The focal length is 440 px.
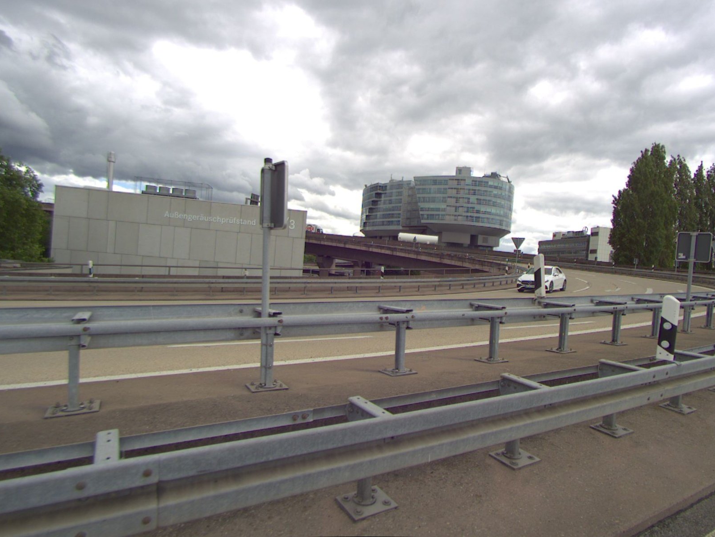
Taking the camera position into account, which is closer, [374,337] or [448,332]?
[374,337]

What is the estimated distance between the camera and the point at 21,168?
4837 centimetres

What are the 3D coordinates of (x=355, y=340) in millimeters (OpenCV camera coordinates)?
(-22, 1038, 6553)

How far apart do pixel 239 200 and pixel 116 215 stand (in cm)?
1677

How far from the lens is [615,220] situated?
5384cm

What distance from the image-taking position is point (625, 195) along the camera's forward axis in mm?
53138

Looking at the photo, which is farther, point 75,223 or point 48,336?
point 75,223

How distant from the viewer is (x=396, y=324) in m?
4.20

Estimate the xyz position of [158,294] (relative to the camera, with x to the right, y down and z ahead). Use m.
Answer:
(-7.23, 0.91, 16.15)

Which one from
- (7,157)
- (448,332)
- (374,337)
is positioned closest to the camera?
(374,337)

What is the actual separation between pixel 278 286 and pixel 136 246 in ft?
167

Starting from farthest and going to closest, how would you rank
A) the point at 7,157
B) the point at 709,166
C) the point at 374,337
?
1. the point at 709,166
2. the point at 7,157
3. the point at 374,337

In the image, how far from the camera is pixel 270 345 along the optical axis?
600 centimetres

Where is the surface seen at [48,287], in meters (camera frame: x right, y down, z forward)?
(-11.10, 0.66, 16.07)

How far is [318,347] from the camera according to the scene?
19.6 ft

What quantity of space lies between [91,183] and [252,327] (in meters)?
78.0

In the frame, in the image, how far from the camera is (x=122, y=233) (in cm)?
6232

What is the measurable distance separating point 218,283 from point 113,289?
3837mm

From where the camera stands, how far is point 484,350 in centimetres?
551

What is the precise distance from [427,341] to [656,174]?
218 ft

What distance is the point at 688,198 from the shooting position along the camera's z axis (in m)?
62.8

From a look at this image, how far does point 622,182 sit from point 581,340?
57.0 meters
